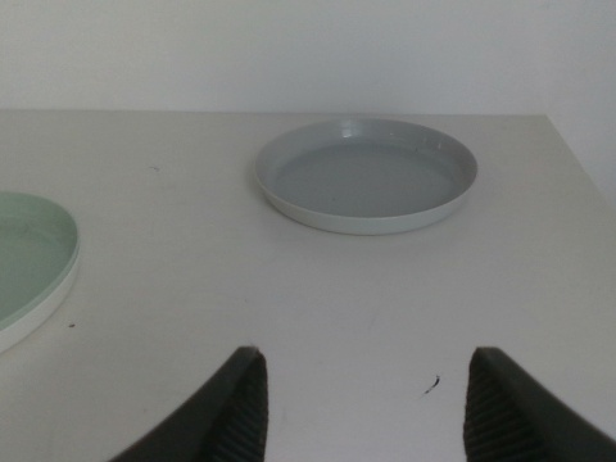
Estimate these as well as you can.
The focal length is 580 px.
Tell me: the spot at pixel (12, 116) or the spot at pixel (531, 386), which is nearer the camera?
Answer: spot at pixel (531, 386)
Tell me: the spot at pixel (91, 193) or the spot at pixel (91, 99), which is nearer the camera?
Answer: spot at pixel (91, 193)
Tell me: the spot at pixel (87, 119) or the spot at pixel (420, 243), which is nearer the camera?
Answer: spot at pixel (420, 243)
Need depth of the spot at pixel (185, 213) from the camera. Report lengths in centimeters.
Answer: 46.2
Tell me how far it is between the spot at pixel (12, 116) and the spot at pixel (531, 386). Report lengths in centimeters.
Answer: 67.9
